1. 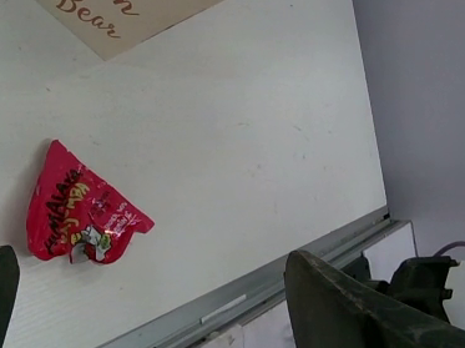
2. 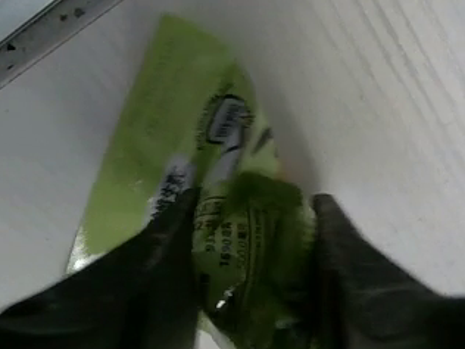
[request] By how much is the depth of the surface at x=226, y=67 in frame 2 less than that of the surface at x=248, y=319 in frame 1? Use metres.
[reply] 0.374
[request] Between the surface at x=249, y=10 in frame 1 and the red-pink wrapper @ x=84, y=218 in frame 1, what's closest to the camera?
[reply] red-pink wrapper @ x=84, y=218 in frame 1
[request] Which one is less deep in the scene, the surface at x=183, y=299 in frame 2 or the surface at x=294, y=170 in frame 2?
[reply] surface at x=183, y=299 in frame 2
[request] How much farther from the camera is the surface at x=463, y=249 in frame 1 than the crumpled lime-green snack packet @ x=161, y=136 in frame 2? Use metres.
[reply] 0.692
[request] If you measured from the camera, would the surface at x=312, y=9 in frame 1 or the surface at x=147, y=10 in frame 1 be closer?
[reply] surface at x=147, y=10 in frame 1
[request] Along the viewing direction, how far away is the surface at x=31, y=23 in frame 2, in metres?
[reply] 0.135
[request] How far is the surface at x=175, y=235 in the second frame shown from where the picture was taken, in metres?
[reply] 0.112
